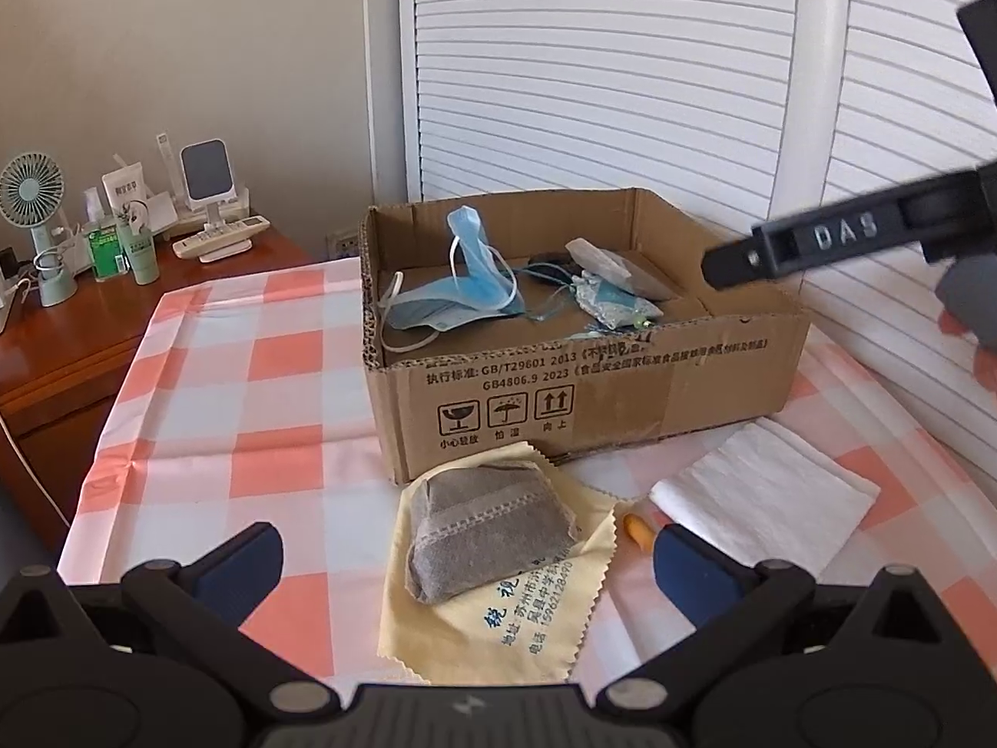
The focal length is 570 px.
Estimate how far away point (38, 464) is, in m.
0.526
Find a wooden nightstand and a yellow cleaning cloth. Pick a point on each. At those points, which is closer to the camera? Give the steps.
Wooden nightstand: pixel (58, 364), depth: about 51.6 cm
Yellow cleaning cloth: pixel (515, 630), depth: about 23.4 cm
Depths: 23.4 < 51.6
Answer: yellow cleaning cloth
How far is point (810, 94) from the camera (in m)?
0.388
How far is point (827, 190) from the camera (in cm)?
42.0
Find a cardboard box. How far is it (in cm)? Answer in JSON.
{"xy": [720, 357], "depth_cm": 29.3}
